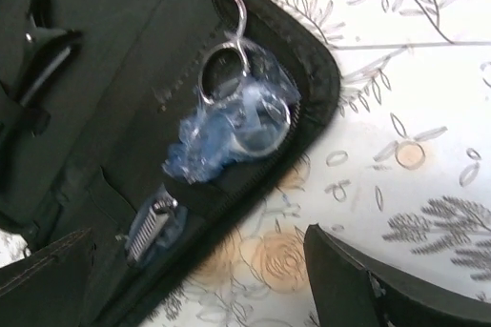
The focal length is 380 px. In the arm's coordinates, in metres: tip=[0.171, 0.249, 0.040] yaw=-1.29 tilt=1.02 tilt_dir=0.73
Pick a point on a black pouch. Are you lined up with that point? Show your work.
Black pouch: pixel (85, 156)
Going straight down, the gripper lands at: (231, 232)
Error right in the image ≈ -0.100 m
Error up in the image ≈ 0.039 m
Image right, in the arm's axes = (cos(yaw), sin(yaw)) = (cos(-1.29), sin(-1.29)) = (0.277, -0.961)
Image up, in the arm's axes = (-sin(yaw), cos(yaw)) = (0.961, 0.277)
Move = error right * image right + error up * image up = -0.100 * (0.277, -0.961) + 0.039 * (0.961, 0.277) = (0.010, 0.107) m
New position = tip + move = (0.171, 0.249) + (0.010, 0.107) = (0.181, 0.356) m
Length of the move = sqrt(0.010^2 + 0.107^2) = 0.107 m
Lined up (within 0.02 m)? 0.107 >= 0.02, so no
